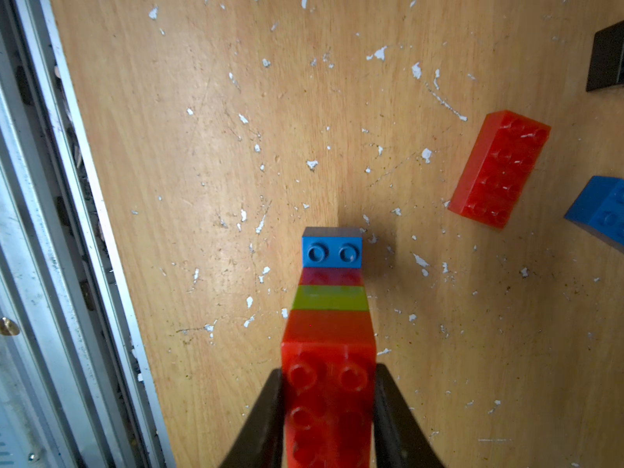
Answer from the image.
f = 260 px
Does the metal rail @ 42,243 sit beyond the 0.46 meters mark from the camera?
No
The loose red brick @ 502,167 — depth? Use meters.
That's 0.159 meters.
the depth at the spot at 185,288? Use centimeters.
It's 21.2 centimeters away.
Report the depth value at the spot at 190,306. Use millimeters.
It's 216 millimeters away.
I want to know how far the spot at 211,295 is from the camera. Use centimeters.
I'd say 21.3 centimeters.
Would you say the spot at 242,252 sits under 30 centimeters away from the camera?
Yes
